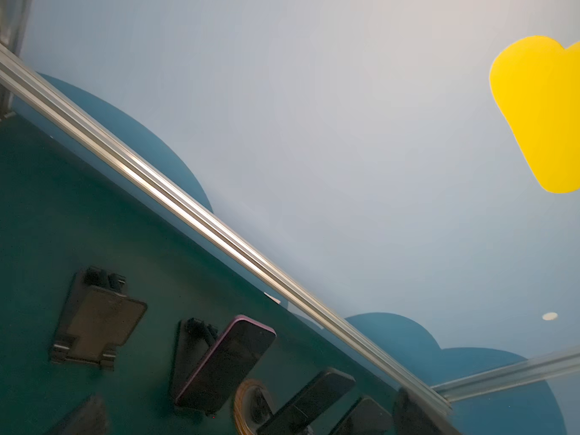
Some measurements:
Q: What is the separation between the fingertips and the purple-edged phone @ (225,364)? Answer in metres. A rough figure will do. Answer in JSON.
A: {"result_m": 0.29}
